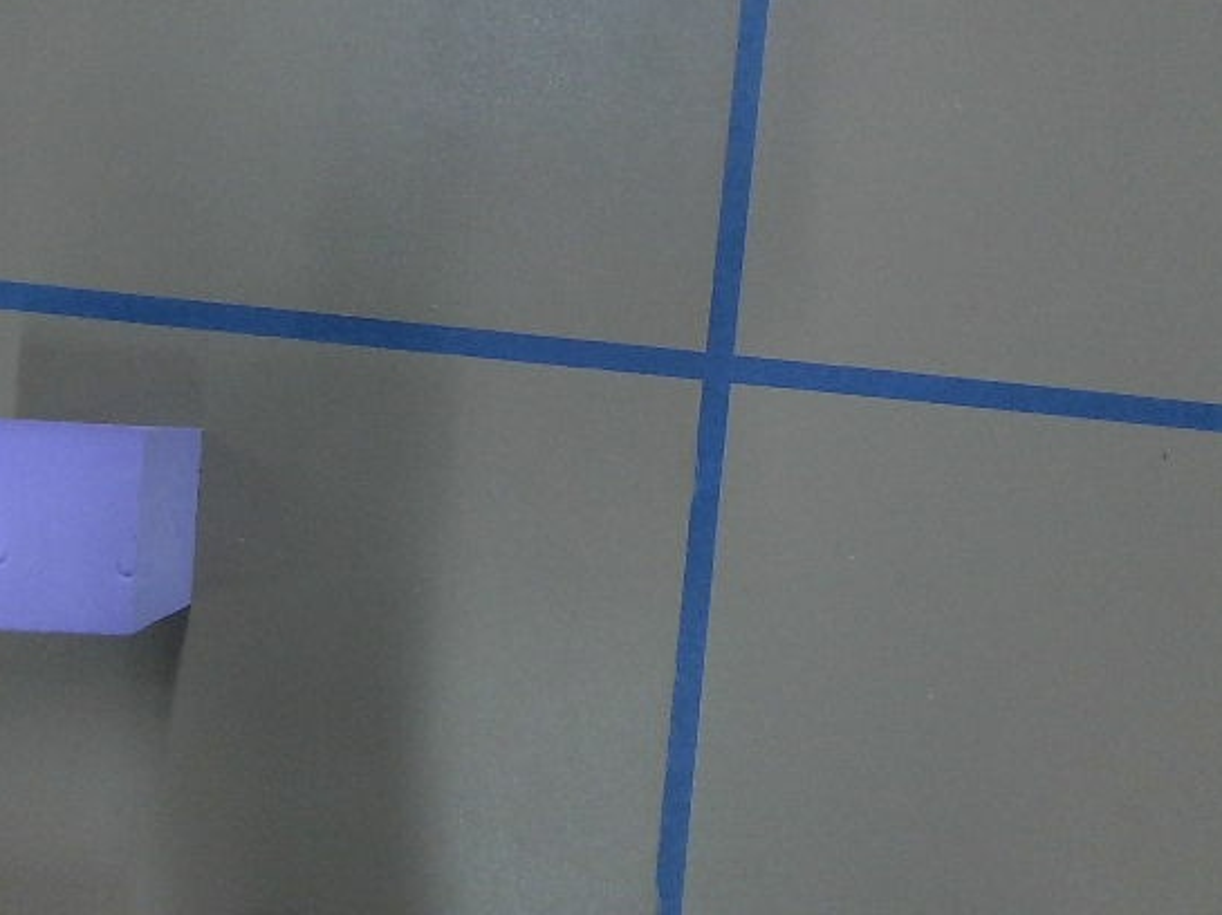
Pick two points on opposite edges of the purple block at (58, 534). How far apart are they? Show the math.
Actual size ≈ 6.1 cm
Opposite edges: (54, 634), (64, 423)
Size in pixels = √((64 − 54)² + (634 − 423)²) = 211 px
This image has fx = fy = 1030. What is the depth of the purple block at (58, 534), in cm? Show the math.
Distance = focal length × actual size ÷ size in pixels = 1030 × 6.1 ÷ 211 = 29.8 cm
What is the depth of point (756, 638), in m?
0.364
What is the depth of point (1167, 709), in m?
0.367
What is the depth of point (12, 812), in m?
0.353
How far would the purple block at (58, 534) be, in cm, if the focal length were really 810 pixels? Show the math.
Distance = focal length × actual size ÷ size in pixels = 810 × 6.1 ÷ 211 = 23.4 cm
